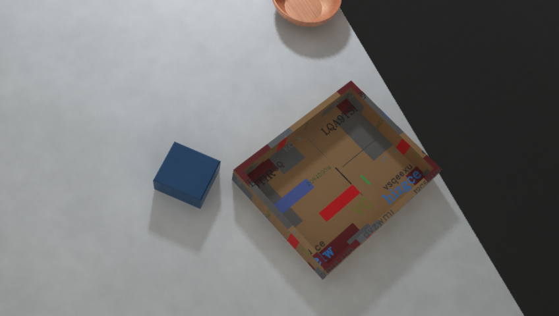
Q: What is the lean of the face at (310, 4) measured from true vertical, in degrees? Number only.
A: 90
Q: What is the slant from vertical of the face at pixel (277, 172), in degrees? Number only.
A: 90
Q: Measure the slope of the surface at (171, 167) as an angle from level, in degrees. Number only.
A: 0
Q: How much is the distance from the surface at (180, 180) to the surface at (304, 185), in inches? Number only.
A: 6
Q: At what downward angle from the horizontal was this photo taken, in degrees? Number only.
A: 64
